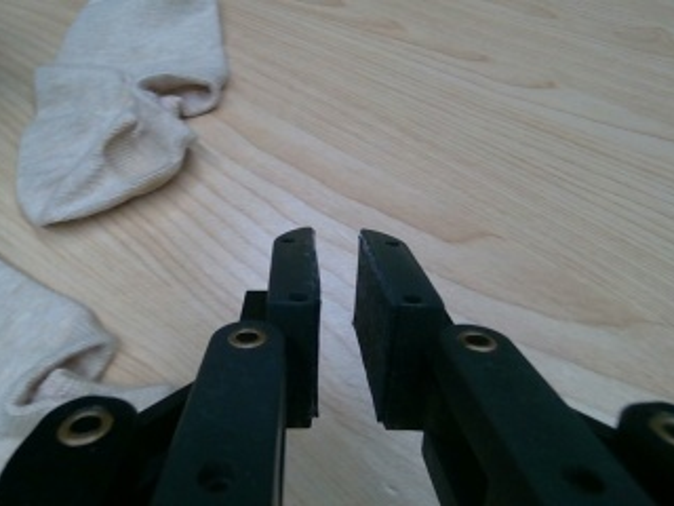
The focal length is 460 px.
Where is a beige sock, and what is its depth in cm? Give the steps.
Position in the image: (135, 74)
Endpoints: (36, 112), (203, 112)
Span in the image = 203 - 36 = 167 px
Physical span ≈ 7.5 cm
Depth = focal length × physical span / span in the image = 460 × 7.5 / 167 = 20.7 cm
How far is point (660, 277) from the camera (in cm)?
14.6
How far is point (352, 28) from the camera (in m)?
0.23
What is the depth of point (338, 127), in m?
0.19
